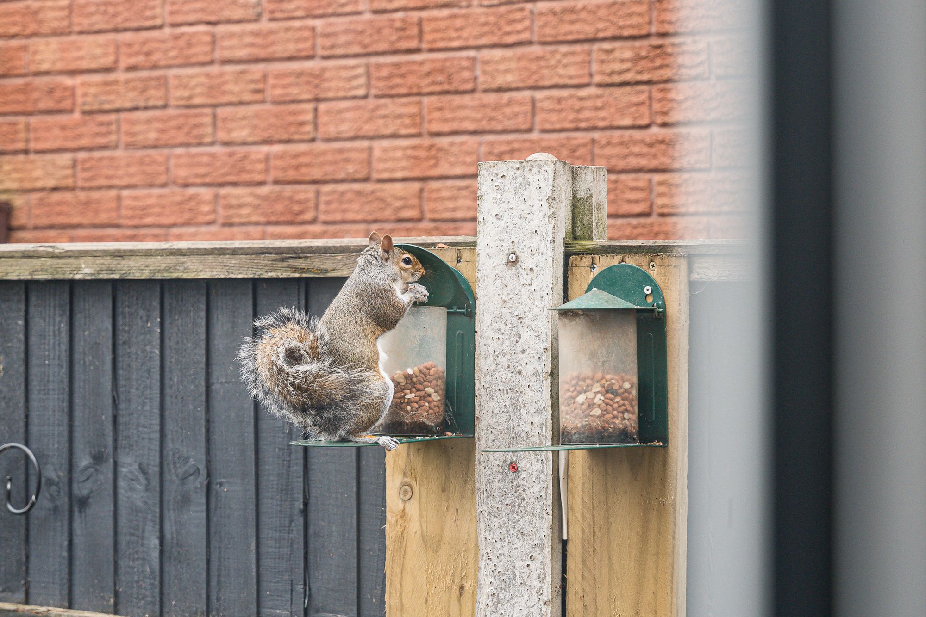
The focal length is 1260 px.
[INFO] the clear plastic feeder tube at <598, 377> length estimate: 15cm
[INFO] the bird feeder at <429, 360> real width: 12cm
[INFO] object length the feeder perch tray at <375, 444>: 21cm
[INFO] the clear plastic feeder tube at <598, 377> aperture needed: 9cm
